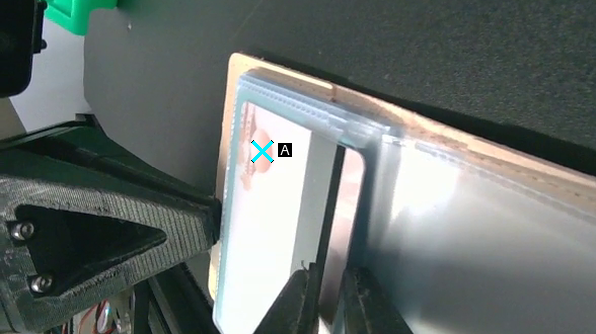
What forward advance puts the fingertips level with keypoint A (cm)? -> Roughly 3.2 cm
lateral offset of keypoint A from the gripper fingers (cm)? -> Left 2.0 cm
